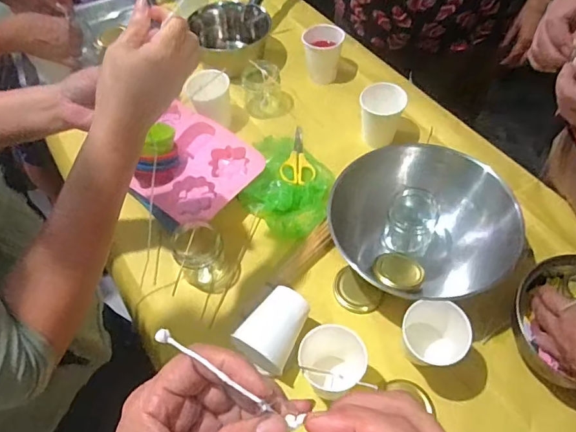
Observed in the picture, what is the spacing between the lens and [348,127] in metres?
0.80

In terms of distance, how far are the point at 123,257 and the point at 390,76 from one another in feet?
1.80

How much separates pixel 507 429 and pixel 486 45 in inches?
27.87

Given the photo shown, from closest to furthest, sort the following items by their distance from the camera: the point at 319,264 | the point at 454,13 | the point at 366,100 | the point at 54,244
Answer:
1. the point at 54,244
2. the point at 319,264
3. the point at 366,100
4. the point at 454,13

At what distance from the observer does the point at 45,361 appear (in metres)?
0.35

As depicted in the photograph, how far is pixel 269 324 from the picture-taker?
1.835 feet

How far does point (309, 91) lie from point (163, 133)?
11.92 inches

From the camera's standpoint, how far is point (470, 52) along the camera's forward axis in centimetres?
92.4

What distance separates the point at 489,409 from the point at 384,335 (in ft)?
0.47

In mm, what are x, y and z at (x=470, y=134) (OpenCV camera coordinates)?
(292, -131, 745)

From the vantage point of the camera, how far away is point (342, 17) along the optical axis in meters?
0.95

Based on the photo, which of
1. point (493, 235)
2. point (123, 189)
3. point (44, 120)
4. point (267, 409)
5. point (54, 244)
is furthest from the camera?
point (493, 235)

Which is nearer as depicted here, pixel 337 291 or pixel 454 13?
pixel 337 291

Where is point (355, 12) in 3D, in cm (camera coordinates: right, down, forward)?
(13.4, -40.2, 91.7)

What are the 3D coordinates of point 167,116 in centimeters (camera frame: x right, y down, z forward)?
(-19.9, -16.4, 76.0)

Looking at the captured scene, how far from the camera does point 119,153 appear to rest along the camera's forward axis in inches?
15.76

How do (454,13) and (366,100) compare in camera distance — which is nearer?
(366,100)

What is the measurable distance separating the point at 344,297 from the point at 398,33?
0.54m

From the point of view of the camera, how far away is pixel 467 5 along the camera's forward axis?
81.8cm

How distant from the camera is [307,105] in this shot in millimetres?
829

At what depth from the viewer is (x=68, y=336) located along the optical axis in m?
0.37

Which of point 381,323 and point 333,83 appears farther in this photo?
point 333,83

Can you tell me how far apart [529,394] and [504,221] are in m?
0.20
